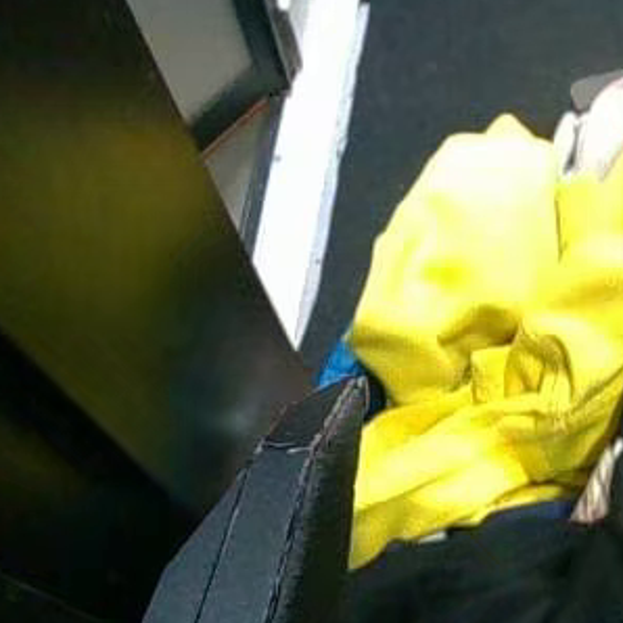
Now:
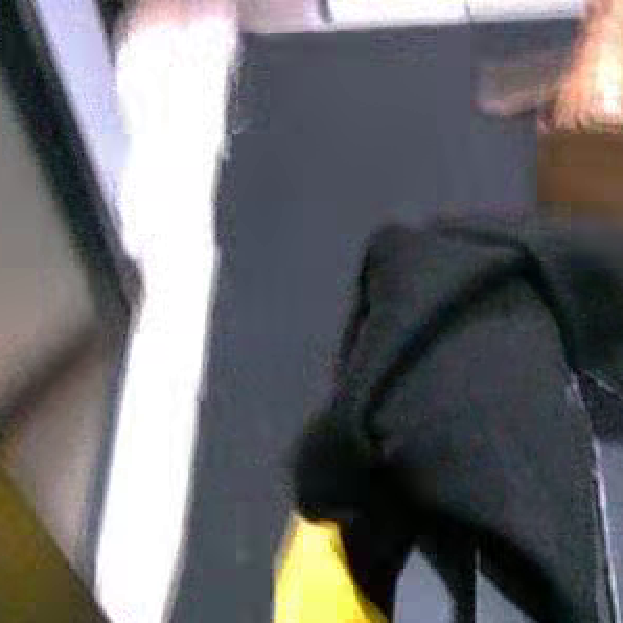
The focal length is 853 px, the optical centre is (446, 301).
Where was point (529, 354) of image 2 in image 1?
on the gripper
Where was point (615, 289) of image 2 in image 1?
on the gripper
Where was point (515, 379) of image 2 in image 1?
on the gripper
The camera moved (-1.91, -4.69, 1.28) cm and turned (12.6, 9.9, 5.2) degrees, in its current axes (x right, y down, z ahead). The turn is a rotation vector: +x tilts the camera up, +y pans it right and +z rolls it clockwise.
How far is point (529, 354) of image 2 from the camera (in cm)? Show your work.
Match in image 1: it moves with the camera, so can't triangulate
Depth by eye ≈ 10.1 cm
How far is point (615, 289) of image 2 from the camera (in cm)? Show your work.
Match in image 1: it moves with the camera, so can't triangulate
Depth by eye ≈ 11.9 cm
